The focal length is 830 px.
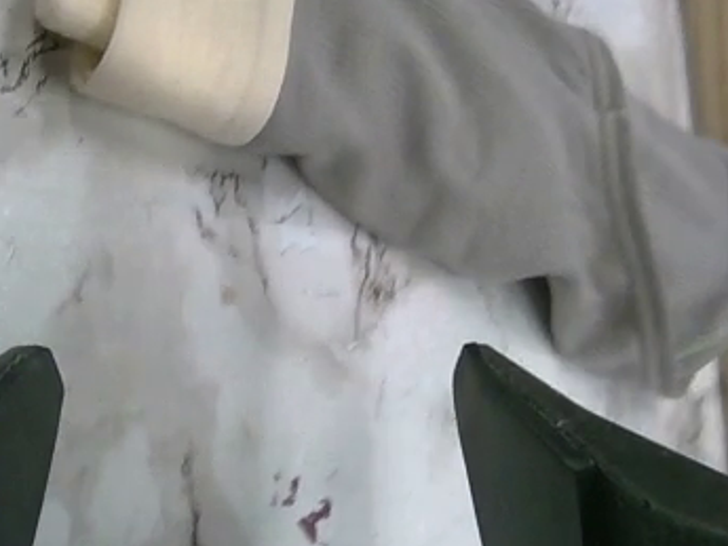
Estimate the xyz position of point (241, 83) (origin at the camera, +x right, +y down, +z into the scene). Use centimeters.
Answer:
(-2.4, -3.7, 15.8)

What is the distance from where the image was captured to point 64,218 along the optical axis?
0.16m

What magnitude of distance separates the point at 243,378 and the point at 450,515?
0.07 meters

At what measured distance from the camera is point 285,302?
188 mm

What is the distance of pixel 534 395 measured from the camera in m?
0.12

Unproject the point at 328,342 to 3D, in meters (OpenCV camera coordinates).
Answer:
(-0.009, 0.016, 0.194)

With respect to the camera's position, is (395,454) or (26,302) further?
(395,454)

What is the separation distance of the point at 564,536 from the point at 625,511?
0.02 m

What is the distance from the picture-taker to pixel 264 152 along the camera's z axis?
186 mm

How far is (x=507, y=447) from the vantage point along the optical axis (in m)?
0.12

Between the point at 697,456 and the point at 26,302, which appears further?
the point at 697,456

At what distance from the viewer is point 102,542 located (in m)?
0.15

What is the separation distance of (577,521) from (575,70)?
0.539 feet

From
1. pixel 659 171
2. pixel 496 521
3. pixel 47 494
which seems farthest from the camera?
pixel 659 171

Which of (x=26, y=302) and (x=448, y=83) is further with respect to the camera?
(x=448, y=83)

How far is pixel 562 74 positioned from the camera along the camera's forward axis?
8.84 inches

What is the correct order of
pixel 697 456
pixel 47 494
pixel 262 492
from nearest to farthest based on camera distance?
pixel 47 494 → pixel 262 492 → pixel 697 456

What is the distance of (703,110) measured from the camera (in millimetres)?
312

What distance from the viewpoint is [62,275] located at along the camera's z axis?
0.15 m

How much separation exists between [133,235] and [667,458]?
11.1 cm

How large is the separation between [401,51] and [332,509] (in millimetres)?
105

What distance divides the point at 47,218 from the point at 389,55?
0.08 meters

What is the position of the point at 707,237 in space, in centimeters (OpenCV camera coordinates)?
(10.1, -1.1, 25.2)
